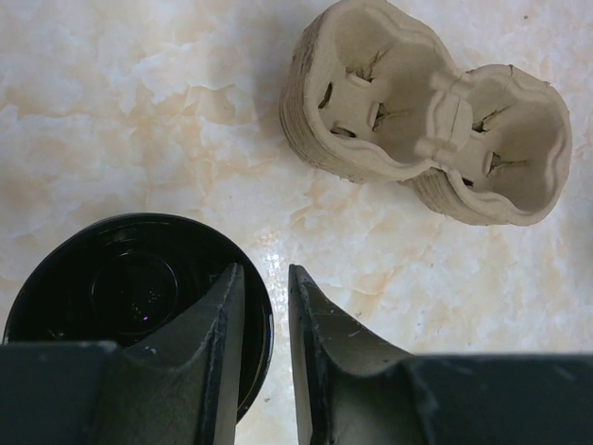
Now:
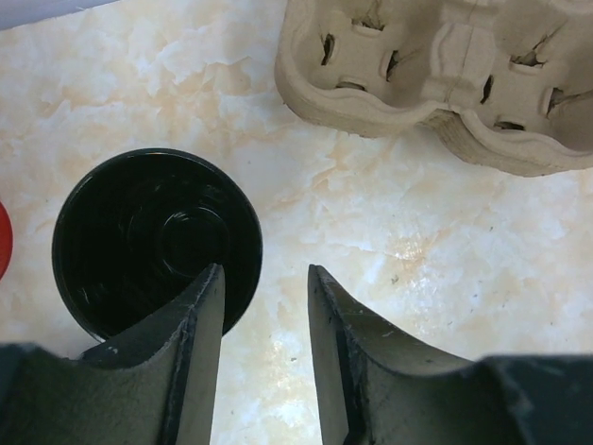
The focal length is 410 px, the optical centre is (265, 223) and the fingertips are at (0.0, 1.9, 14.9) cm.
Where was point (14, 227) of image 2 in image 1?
out of view
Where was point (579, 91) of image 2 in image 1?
[513, 159]
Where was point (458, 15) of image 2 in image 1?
[444, 84]
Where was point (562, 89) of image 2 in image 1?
[498, 154]
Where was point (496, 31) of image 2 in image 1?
[471, 104]
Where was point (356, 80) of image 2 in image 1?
[349, 127]
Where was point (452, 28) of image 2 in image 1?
[444, 97]
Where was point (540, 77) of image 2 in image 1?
[484, 143]
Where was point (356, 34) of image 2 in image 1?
[349, 82]
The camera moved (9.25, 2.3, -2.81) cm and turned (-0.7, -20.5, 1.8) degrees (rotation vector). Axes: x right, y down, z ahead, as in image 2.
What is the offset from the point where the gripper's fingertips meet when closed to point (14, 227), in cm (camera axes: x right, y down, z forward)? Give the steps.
Match in image 1: out of view, so can't triangulate
Depth ≈ 31.4 cm
Right of the camera ≈ -19.4 cm
Down from the camera ≈ 0.3 cm
Offset = (right, down, depth) − fingertips = (-19.4, 0.3, 31.4) − (0.0, 1.9, 14.9) = (-19.4, -1.6, 16.5) cm
Between the fingers? no
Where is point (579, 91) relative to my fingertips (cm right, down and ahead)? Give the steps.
Match in image 1: (513, 159)
Lens distortion: small
Corrected for the turn = (513, 159) rotated by (0.7, 20.5, -1.8) degrees = (781, 115)
Parallax in x = 781 − 579 = 202 px
Pixels from centre = 781 − 265 = 516 px
Depth = (focal length × move right − pixels from centre × move ahead) / parallax = (410 × 9.25 − 516 × (-2.81)) / 202 = (3792.5 − (-1449.96)) / 202 = 5242.46 / 202 = 26.0 cm
Right of the camera ≈ 20.3 cm
Down from the camera ≈ -8.5 cm
Offset = (right, down, depth) − fingertips = (20.3, -8.5, 26.0) − (0.0, 1.9, 14.9) = (20.3, -10.4, 11.1) cm
Between the fingers? no
